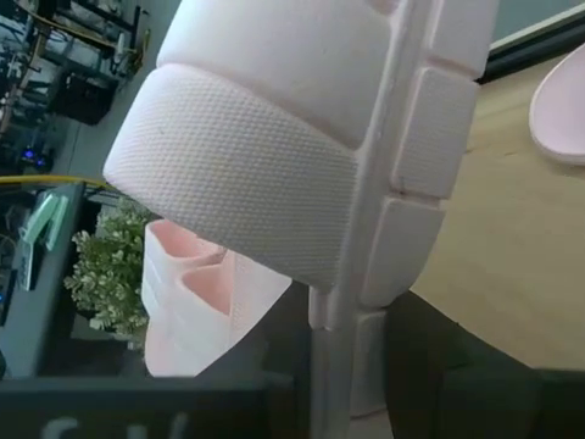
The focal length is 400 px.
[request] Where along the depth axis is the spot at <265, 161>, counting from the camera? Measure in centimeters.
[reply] 7.2 centimeters
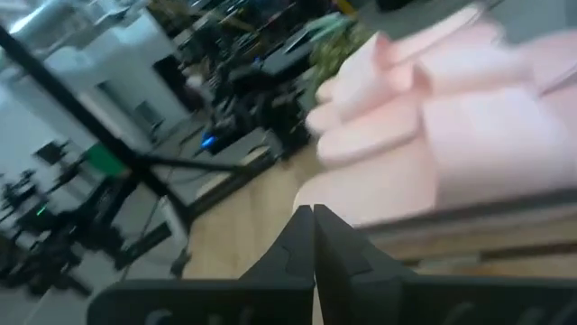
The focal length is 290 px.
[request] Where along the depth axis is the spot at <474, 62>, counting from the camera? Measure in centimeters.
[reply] 25.1 centimeters
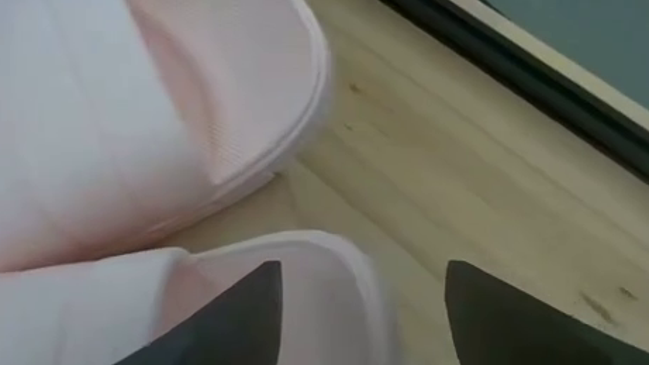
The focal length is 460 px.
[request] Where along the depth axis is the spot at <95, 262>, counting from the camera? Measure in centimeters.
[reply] 13.2 centimeters
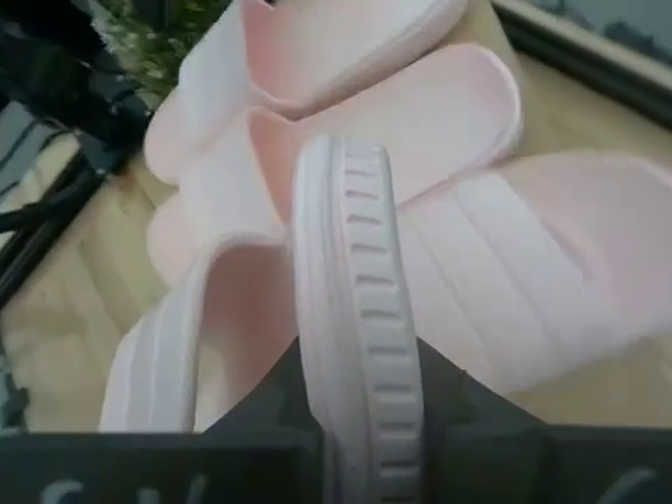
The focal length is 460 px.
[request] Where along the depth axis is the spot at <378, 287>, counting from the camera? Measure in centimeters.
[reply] 8.0 centimeters
